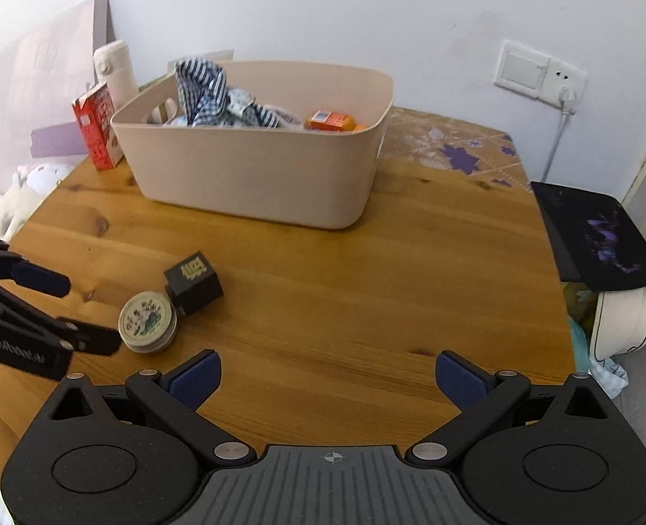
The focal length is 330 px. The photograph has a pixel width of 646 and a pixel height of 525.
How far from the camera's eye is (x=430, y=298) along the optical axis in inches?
11.13

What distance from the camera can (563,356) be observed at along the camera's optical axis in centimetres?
23.7

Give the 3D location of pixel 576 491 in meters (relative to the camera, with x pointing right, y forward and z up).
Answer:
(0.044, 0.037, -0.039)

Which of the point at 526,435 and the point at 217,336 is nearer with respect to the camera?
the point at 526,435

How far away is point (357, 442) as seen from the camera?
0.205 m

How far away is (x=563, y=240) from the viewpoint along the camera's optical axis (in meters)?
0.419

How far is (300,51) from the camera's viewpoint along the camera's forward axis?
50.0 centimetres

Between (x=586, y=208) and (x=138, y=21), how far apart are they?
896 millimetres

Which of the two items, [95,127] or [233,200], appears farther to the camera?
[95,127]

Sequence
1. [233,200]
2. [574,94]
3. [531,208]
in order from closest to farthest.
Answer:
[233,200] < [531,208] < [574,94]

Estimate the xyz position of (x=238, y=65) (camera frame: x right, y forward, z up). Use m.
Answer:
(-0.108, 0.381, 0.253)

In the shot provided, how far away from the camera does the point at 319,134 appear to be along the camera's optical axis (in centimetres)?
23.2

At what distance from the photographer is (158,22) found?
0.476 m

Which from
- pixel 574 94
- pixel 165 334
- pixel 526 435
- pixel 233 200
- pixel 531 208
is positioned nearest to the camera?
pixel 526 435

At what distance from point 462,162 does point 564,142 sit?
0.895ft

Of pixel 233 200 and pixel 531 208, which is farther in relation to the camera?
pixel 531 208

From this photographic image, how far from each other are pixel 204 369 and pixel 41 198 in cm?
68.5

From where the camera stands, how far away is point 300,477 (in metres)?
0.051

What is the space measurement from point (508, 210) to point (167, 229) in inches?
15.22

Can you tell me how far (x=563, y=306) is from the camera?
27.1 cm

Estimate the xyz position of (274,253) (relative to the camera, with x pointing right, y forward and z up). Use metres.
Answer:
(-0.045, 0.318, 0.009)

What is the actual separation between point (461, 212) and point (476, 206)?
1.03 inches

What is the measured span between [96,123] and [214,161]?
27.6 cm
